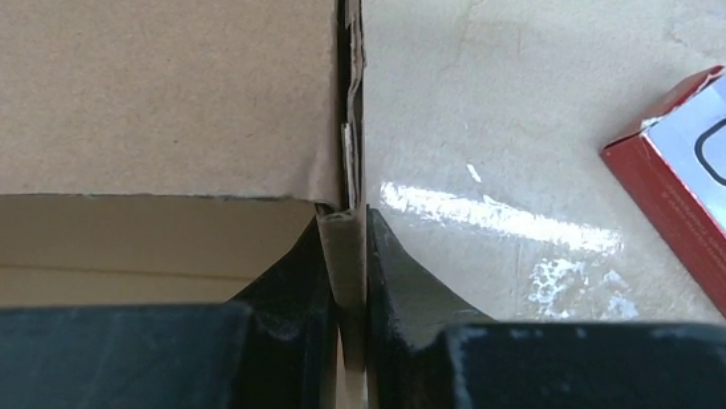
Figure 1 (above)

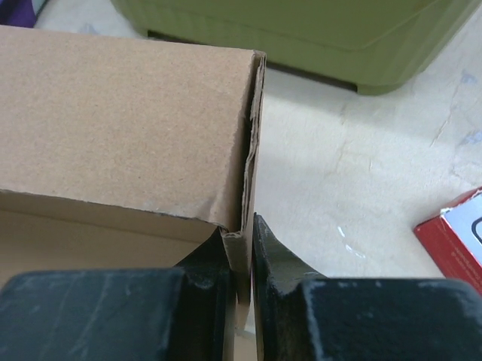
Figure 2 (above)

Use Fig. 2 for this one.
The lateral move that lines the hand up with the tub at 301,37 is 47 millimeters right.
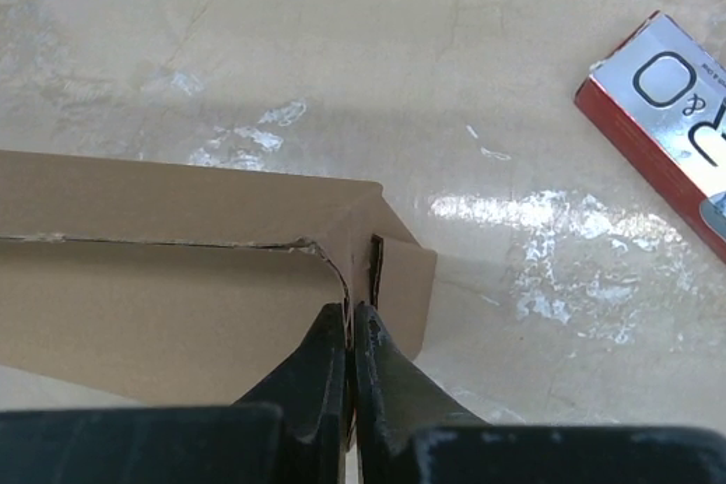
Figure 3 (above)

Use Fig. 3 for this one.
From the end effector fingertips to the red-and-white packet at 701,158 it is 208 millimeters.
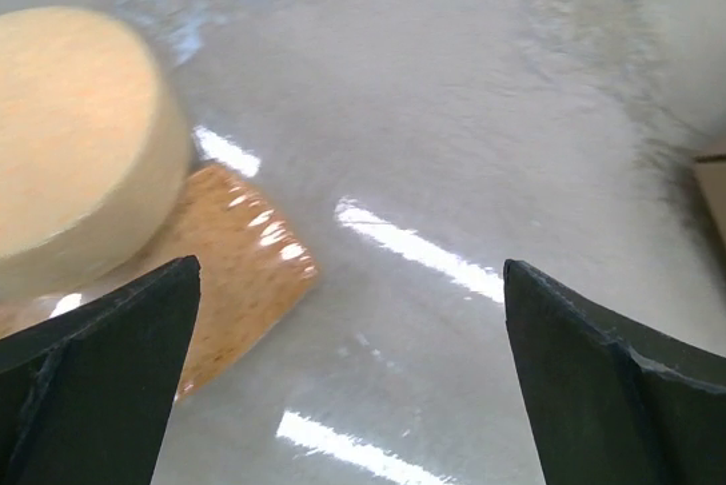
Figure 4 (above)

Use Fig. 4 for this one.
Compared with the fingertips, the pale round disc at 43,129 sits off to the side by 101 millimeters left.
